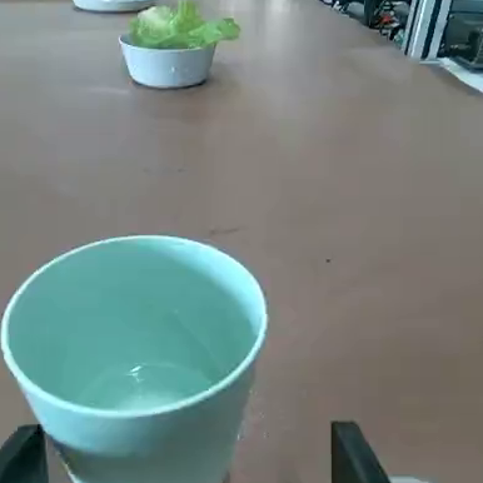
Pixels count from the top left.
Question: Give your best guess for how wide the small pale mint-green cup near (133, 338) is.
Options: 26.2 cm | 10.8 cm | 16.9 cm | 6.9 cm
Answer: 6.9 cm

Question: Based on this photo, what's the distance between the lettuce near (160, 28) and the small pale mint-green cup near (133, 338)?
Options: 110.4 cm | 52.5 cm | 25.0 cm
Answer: 52.5 cm

